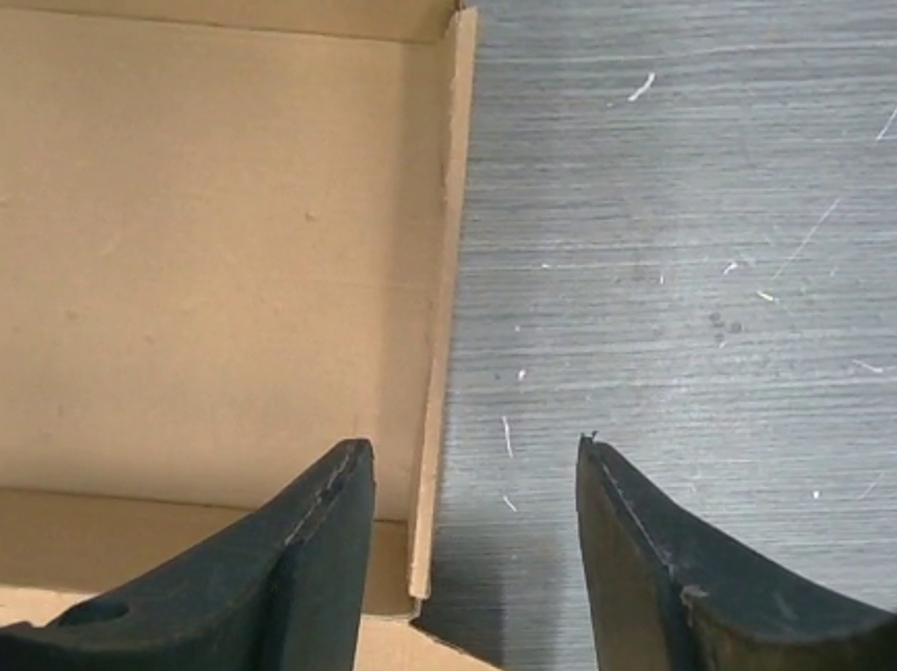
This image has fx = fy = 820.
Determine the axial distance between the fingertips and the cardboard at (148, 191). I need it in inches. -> 5.9 inches from the fingertips.
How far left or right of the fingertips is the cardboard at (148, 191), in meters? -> 0.118 meters left, roughly.
